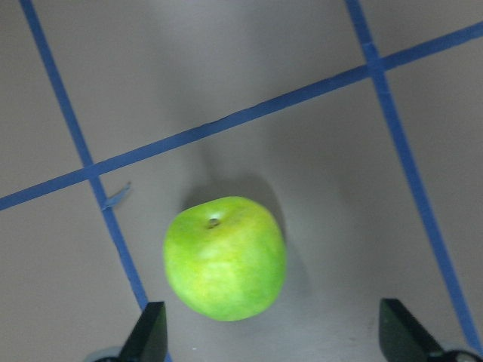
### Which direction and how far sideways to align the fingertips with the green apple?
left by 24 mm

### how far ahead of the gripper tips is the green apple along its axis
56 mm

